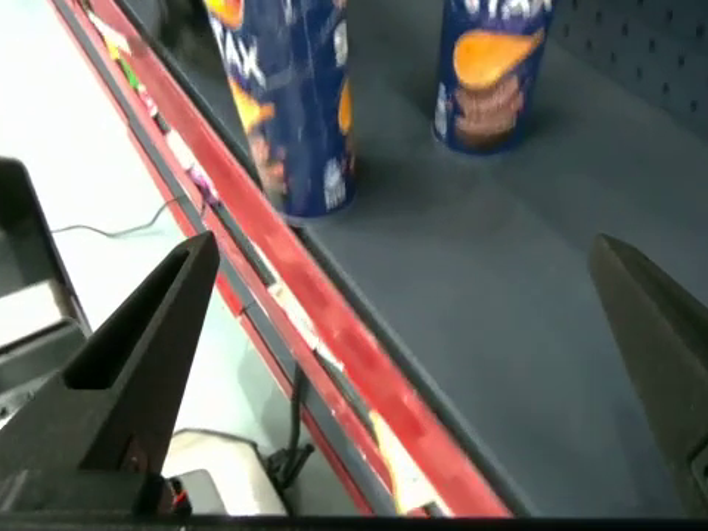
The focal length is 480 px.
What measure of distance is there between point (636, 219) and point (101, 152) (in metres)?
1.743

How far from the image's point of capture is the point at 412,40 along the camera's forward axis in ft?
1.417

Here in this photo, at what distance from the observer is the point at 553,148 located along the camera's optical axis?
350 mm

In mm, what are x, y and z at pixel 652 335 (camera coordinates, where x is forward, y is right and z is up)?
(95, 59, -14)

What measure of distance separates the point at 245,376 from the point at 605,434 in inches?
42.10

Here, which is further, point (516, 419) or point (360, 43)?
point (360, 43)

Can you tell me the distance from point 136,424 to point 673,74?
417 millimetres

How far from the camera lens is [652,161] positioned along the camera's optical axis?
341 millimetres

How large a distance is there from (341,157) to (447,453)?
0.175 meters

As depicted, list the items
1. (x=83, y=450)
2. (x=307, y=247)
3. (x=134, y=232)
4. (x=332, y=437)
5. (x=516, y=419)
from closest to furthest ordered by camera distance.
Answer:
1. (x=83, y=450)
2. (x=516, y=419)
3. (x=307, y=247)
4. (x=332, y=437)
5. (x=134, y=232)

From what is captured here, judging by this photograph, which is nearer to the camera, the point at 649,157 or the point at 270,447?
the point at 649,157

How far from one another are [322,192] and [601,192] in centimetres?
18.9

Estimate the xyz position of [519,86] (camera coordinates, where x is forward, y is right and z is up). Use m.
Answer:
(0.295, 0.101, 0.109)

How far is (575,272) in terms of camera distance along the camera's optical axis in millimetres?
295

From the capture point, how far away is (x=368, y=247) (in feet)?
1.020

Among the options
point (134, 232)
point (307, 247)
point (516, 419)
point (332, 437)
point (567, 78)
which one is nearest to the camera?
point (516, 419)

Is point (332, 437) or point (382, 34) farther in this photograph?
point (332, 437)

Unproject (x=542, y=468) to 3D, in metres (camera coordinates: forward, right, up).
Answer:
(0.236, 0.092, -0.099)

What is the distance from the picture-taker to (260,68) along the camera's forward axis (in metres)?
0.224

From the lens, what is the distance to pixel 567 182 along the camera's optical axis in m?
0.333

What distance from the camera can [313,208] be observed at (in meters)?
0.313

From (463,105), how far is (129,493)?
0.296m

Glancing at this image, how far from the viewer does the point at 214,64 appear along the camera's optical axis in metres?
0.429
